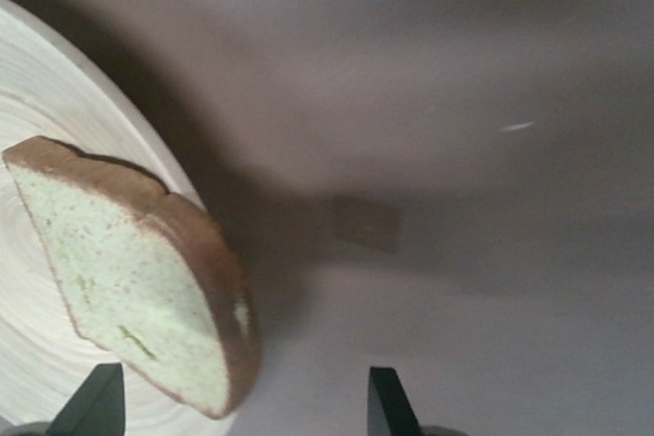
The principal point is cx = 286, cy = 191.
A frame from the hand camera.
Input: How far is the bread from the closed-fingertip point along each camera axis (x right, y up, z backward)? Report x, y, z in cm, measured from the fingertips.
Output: [-4.3, 2.7, -4.9]
